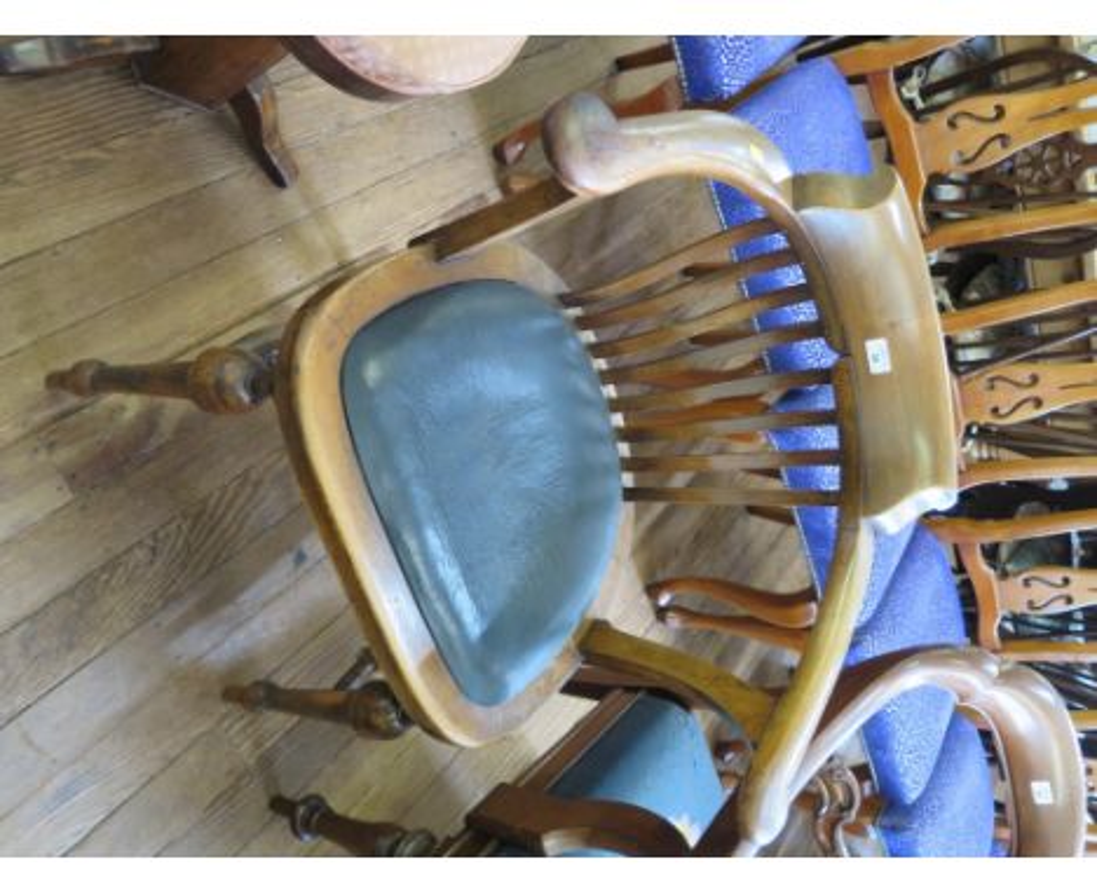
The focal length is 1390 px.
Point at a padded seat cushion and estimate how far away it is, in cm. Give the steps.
Position in the image: (488, 474)
Edge pixels: (451, 287), (526, 685)
Apparent size = sqrt((526 - 451)**2 + (685 - 287)**2) = 405 px
True size ~ 36.9 cm
Distance from the camera = focal length * true size / apparent size = 1390 * 36.9 / 405 = 126.6 cm
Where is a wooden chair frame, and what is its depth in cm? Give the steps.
Position in the image: (859, 390)
Edge pixels: (233, 692), (929, 305)
Apparent size = sqrt((929 - 233)**2 + (692 - 305)**2) = 796 px
True size ~ 68.0 cm
Distance from the camera = focal length * true size / apparent size = 1390 * 68.0 / 796 = 118.7 cm
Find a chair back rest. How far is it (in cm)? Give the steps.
Position in the image: (854, 326)
Edge pixels: (741, 123), (777, 832)
Apparent size = sqrt((777 - 741)**2 + (832 - 123)**2) = 710 px
True size ~ 61.8 cm
Distance from the camera = focal length * true size / apparent size = 1390 * 61.8 / 710 = 121.0 cm
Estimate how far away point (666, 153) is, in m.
1.057
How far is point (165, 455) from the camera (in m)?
1.528
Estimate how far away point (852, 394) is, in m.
1.280
